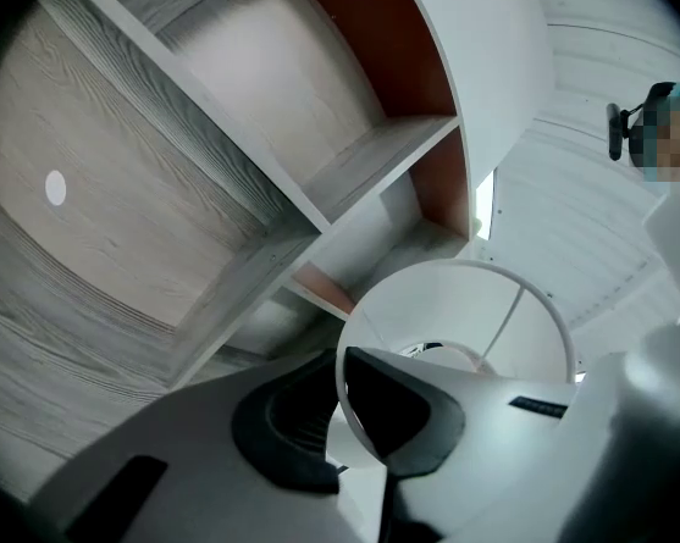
Question: distance camera the shade located at x=469, y=320
Use centimetres.
Answer: 13.3 cm

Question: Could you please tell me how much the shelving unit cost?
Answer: I'm sorry, but I can't tell its price from the photo.

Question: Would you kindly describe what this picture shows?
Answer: A gripper with dark fingertips is at a round white shade, beside a wood-grain shelving unit with some reddish-brown panels.

Question: If you measured straight from pixel x=308, y=155 to the shade located at x=469, y=320 with a ruler, what would you get in centimetres?
Answer: 28.0 cm

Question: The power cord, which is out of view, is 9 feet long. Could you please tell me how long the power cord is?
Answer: The power cord is 9 feet long.

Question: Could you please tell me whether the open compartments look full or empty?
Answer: They look empty.

